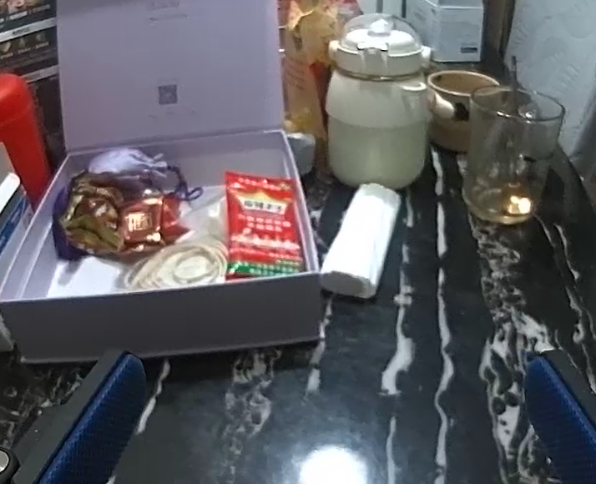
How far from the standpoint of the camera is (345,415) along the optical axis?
29.6cm

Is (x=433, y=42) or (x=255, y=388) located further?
(x=433, y=42)

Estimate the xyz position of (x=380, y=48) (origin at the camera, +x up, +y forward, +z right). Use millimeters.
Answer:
(161, 404, 67)

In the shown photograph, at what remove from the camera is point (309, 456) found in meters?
0.274

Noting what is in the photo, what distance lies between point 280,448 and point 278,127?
310mm

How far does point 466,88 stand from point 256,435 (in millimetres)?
461

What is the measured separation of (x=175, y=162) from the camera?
0.490 metres

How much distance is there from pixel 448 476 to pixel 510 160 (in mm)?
268

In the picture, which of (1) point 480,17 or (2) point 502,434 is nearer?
(2) point 502,434

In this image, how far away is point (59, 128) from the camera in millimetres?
485

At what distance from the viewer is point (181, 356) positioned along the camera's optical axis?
0.339 metres

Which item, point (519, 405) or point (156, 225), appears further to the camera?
point (156, 225)

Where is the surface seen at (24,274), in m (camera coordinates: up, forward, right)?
(-0.027, 0.350, -0.207)

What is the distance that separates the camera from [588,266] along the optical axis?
39.0cm

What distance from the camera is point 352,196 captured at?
0.492m

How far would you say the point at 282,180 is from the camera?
43.8cm

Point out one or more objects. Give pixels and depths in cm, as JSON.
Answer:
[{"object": "purple drawstring pouch", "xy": [126, 164], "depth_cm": 43.4}, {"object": "open lilac gift box", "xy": [155, 319], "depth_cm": 31.9}, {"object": "red sachet", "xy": [264, 223], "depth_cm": 38.2}, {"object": "white folded cloth", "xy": [364, 239], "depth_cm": 40.3}]

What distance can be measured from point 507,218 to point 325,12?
0.832 ft
